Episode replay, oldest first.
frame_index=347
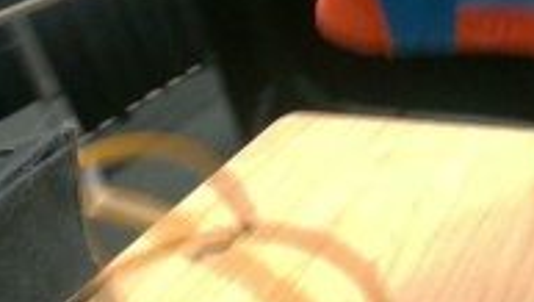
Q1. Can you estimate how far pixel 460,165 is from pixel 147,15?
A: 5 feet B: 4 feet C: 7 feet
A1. C

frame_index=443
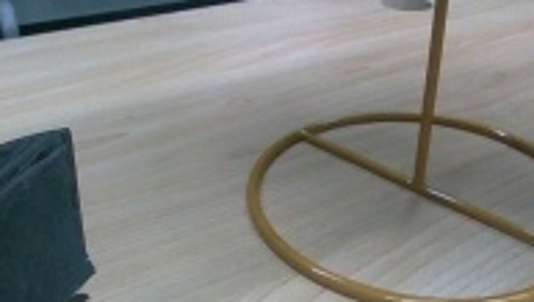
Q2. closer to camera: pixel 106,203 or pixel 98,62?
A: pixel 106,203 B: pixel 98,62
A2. A

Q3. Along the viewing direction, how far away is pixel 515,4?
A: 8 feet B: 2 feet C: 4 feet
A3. B

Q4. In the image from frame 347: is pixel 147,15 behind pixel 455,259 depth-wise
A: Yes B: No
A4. A

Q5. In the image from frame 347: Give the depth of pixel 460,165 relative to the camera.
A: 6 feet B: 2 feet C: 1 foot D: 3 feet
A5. B

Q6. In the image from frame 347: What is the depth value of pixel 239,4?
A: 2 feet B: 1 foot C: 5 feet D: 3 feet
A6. C

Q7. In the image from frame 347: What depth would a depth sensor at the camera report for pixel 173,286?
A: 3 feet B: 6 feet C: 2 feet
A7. C

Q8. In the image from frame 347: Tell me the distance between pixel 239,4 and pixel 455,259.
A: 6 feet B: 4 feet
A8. B

